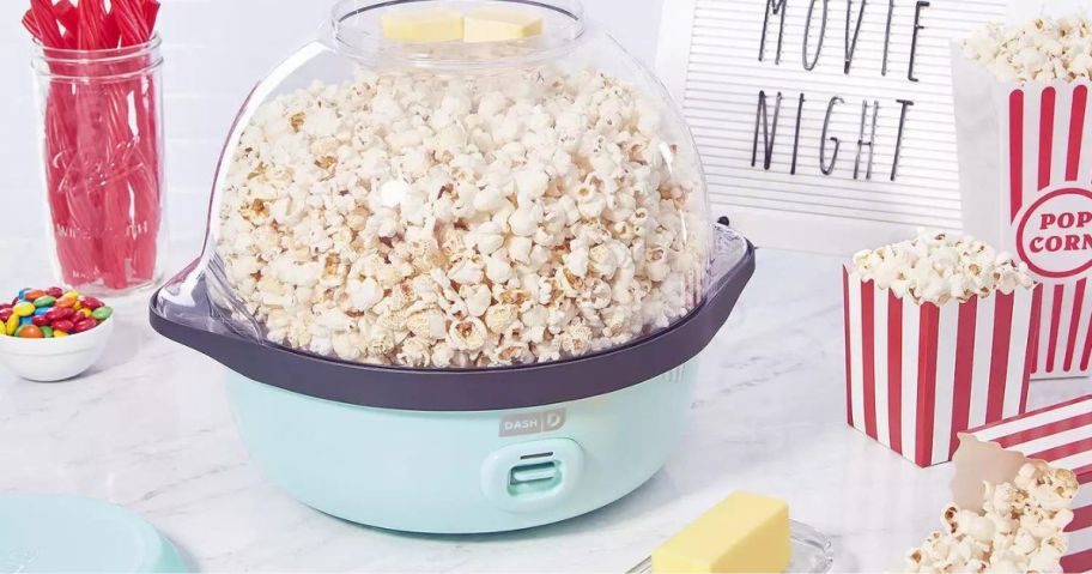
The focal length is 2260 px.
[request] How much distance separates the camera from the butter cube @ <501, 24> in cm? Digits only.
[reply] 122.8
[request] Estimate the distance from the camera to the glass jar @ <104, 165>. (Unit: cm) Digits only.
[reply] 153.0
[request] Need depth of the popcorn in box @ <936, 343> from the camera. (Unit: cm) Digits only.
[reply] 129.2
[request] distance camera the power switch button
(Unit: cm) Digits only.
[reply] 119.2
